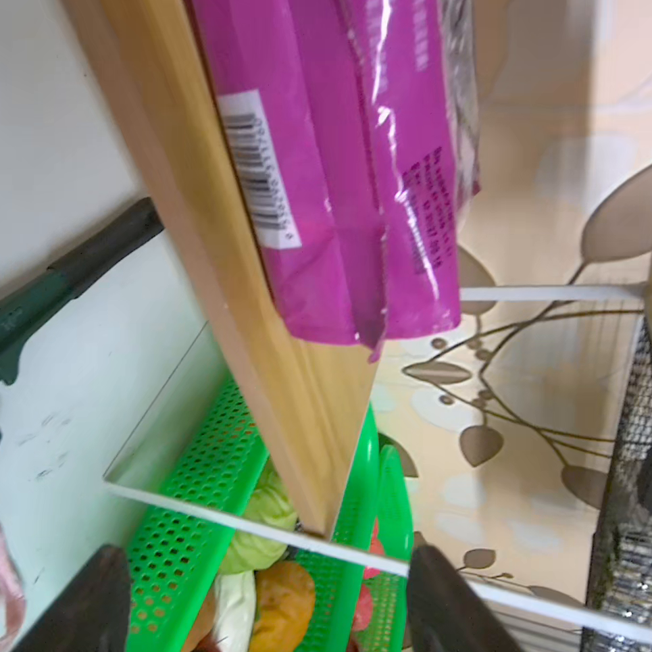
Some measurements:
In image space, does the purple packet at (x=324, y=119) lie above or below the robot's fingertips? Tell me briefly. In the photo, the purple packet at (x=324, y=119) is above the robot's fingertips.
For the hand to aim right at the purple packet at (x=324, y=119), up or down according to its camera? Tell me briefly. Up, toward the purple packet at (x=324, y=119).
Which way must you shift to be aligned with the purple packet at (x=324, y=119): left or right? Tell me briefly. Easy: right.
